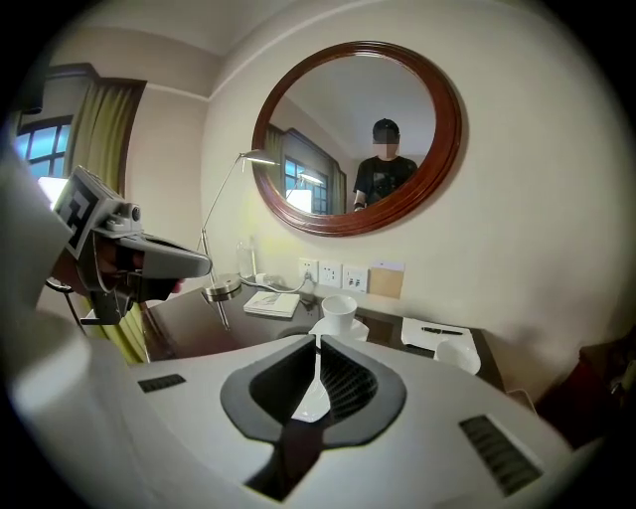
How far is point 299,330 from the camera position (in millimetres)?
391

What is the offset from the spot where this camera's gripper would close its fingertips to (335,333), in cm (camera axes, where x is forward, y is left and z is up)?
(21.8, -4.1, -12.6)

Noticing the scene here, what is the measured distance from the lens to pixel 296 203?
535 mm

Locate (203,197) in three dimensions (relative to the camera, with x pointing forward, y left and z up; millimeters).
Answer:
(966, 933, 469)

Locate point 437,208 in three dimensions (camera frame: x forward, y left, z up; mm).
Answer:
(329, -310, 128)

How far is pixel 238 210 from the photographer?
0.753 meters

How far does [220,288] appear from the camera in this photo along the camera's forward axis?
1.849ft

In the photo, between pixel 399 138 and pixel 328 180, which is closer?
pixel 399 138

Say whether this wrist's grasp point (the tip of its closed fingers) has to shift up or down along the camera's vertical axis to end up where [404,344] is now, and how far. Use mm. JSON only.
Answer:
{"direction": "down", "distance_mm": 168}

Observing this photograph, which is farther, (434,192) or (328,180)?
(328,180)

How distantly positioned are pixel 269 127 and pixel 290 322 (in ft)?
2.605

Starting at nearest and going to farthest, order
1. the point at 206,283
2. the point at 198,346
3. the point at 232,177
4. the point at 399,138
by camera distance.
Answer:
the point at 198,346, the point at 399,138, the point at 206,283, the point at 232,177

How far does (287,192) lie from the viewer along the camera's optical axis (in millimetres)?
547

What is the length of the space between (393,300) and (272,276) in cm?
52.8

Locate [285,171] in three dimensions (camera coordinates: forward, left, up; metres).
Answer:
(0.532, 0.137, 0.332)

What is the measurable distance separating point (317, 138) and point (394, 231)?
1.312ft

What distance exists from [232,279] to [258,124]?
2.439ft

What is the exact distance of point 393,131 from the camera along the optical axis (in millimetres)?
327

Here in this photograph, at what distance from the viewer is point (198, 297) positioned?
52.3cm

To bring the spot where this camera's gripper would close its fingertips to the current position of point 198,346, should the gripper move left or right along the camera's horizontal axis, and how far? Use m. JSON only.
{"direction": "left", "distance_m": 0.314}

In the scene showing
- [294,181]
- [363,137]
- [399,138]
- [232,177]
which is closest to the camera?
[399,138]

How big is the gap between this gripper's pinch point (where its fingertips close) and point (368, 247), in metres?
0.387

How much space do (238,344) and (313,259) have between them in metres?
0.370

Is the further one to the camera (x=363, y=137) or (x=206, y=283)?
(x=206, y=283)

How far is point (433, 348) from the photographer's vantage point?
0.282 meters

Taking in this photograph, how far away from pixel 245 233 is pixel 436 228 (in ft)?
2.705

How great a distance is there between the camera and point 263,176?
0.583 m
